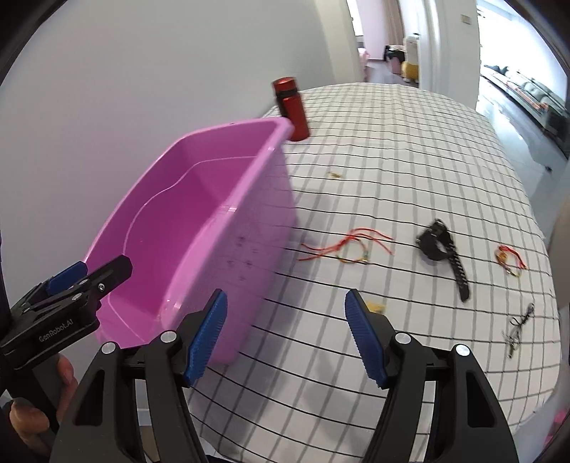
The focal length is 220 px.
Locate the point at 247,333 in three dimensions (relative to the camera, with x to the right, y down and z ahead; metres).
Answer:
(-0.056, 0.132, 0.304)

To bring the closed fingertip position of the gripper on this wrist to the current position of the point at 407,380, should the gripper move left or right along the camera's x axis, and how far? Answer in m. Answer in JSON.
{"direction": "right", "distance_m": 0.038}

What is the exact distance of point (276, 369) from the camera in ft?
0.89

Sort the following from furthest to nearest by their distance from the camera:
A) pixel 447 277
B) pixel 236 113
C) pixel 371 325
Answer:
pixel 236 113 > pixel 447 277 > pixel 371 325

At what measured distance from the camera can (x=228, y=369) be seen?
28.4cm

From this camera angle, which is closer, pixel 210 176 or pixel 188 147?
pixel 188 147

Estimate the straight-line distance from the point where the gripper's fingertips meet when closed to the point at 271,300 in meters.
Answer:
0.21

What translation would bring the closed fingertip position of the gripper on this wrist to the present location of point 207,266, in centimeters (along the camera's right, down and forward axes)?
(-6.3, -1.9, 3.7)

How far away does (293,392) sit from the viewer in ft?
0.81

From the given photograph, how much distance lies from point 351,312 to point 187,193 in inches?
15.64

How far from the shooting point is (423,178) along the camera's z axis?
0.39m

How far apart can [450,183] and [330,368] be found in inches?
17.08

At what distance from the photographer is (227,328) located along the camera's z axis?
0.798 feet

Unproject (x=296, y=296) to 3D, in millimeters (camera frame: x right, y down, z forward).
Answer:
(17, 80, 327)

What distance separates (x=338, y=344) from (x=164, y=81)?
2.110ft

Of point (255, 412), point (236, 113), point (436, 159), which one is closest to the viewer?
point (255, 412)

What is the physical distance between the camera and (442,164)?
39.8cm

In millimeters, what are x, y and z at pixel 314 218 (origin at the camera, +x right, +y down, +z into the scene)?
(53, -48, 401)

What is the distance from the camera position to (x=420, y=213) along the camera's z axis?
1.134 ft

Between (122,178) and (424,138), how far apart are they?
2.455 ft

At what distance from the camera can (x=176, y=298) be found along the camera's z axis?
0.488 feet

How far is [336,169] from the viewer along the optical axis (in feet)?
1.52

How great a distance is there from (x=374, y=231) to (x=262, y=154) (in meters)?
0.23

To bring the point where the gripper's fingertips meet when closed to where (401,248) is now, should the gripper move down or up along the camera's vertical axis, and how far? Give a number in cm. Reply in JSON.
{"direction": "up", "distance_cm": 3.0}

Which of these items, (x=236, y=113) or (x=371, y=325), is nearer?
(x=371, y=325)

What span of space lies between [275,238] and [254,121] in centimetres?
18.1

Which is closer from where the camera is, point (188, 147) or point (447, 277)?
point (447, 277)
